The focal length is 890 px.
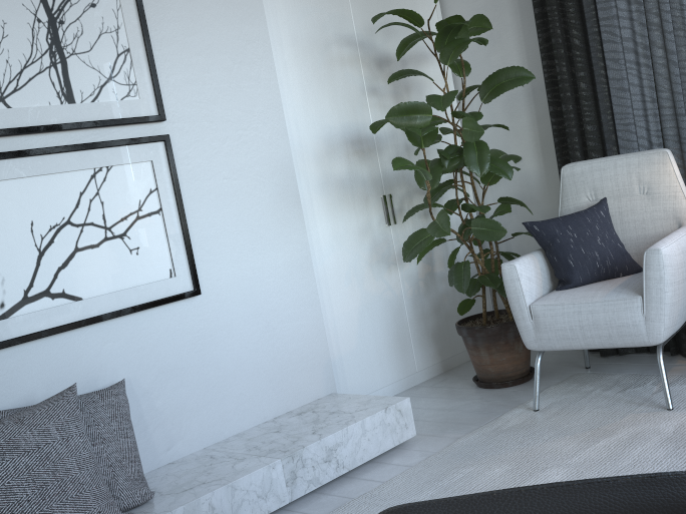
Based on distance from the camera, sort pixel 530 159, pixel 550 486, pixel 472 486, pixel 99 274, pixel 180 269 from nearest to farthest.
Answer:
pixel 550 486
pixel 472 486
pixel 99 274
pixel 180 269
pixel 530 159

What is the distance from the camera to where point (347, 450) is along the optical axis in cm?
281

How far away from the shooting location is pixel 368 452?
9.42 feet

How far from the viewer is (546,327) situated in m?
3.00

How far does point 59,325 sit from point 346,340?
1241 millimetres

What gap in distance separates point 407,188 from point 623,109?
961mm

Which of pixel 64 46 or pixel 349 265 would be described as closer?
pixel 64 46

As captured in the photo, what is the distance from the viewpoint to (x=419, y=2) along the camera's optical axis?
3956mm

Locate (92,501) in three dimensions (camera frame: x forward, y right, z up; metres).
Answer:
(2.24, -0.61, -0.60)

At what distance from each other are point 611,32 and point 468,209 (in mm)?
885

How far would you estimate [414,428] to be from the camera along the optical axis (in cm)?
303

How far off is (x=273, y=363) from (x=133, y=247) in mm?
666

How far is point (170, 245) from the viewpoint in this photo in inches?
112

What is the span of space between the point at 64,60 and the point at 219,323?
37.3 inches

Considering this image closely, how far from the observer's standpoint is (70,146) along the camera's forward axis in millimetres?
2631

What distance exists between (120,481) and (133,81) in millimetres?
1198

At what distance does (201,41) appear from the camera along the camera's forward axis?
2996mm

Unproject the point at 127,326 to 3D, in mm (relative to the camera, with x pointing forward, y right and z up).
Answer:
(2745, -646, -208)

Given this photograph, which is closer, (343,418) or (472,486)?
(472,486)

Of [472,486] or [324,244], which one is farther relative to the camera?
[324,244]

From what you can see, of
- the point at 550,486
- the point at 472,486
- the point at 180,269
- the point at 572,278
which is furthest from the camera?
the point at 572,278

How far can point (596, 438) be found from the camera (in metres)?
2.67

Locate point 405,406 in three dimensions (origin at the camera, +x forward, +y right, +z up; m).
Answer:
(3.01, 0.21, -0.50)
